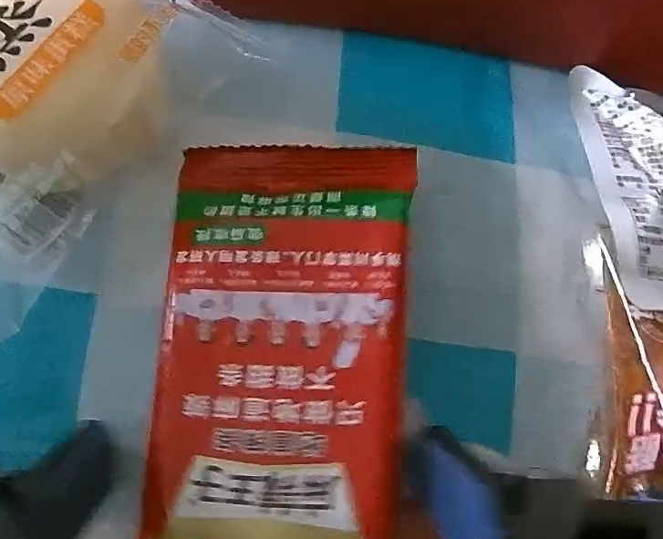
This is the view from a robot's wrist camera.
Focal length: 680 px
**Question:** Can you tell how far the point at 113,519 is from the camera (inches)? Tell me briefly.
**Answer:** The camera sees the point at 113,519 at a depth of 5.9 in.

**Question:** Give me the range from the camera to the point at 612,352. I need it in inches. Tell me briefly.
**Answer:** The camera sees the point at 612,352 at a depth of 6.3 in.

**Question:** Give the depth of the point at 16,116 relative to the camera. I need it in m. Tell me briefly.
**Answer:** Seen from the camera, the point at 16,116 lies at a depth of 0.136 m.

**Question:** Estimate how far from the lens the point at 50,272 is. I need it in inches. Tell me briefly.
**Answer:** The distance from the camera to the point at 50,272 is 6.5 in.

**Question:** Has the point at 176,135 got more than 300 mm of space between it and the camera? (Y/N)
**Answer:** N

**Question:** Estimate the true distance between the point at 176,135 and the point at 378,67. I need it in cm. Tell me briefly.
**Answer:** Taking depth into account, the point at 176,135 and the point at 378,67 are 6.4 cm apart.

